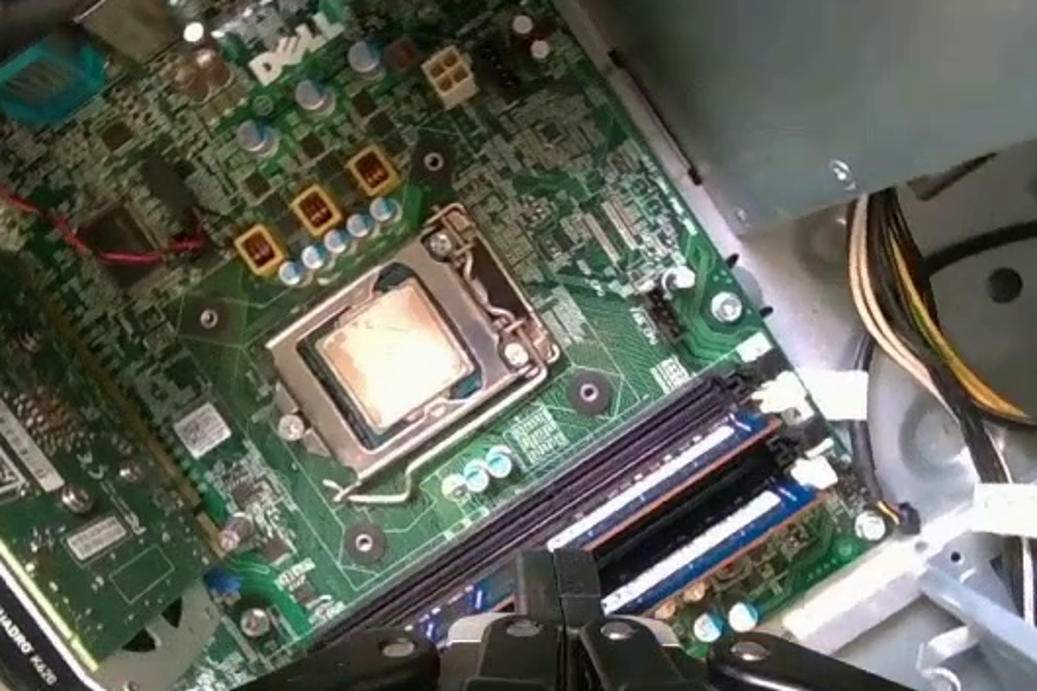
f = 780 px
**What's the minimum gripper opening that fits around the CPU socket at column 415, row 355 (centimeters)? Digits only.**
5.0

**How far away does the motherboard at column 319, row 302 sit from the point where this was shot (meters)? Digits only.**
0.208

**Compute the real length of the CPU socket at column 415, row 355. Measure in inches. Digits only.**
2.8

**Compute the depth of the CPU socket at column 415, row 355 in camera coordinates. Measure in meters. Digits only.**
0.207

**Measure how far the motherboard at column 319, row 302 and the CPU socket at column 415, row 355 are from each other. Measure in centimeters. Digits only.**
3.0

